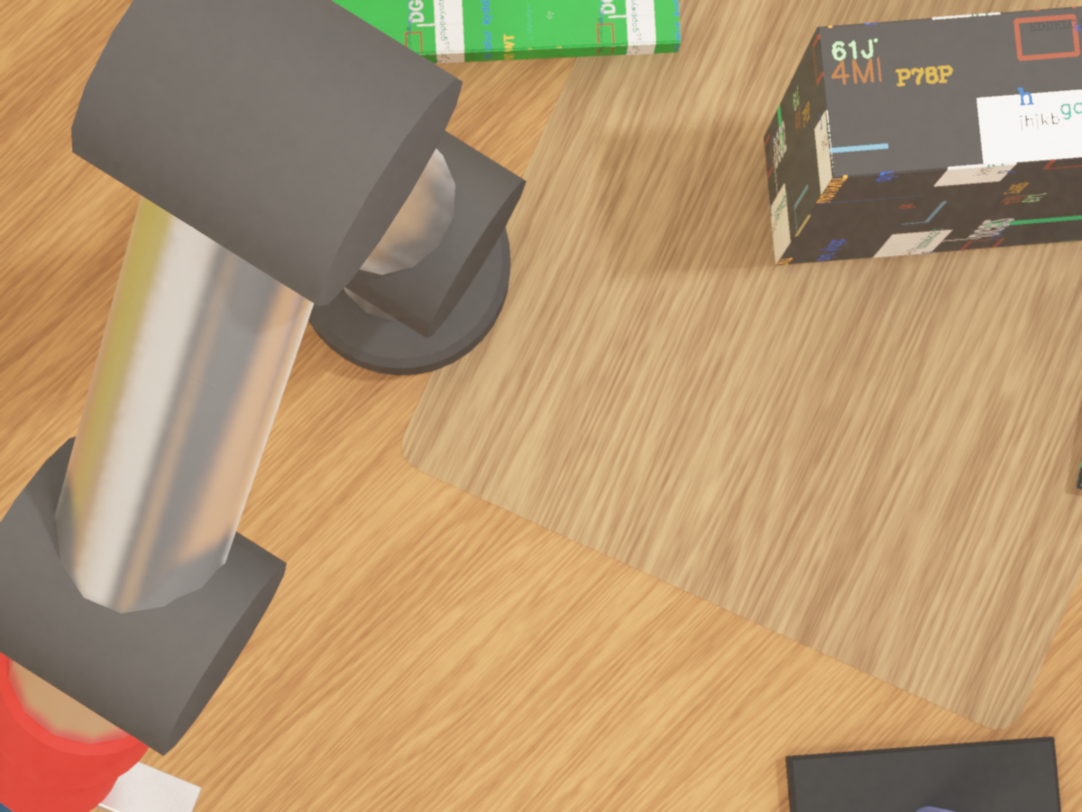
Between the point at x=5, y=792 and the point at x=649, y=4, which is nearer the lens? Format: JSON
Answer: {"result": "point at x=5, y=792"}
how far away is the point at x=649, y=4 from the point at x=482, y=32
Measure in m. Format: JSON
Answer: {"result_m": 0.08}
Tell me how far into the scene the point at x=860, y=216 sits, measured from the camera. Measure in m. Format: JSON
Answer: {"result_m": 1.16}
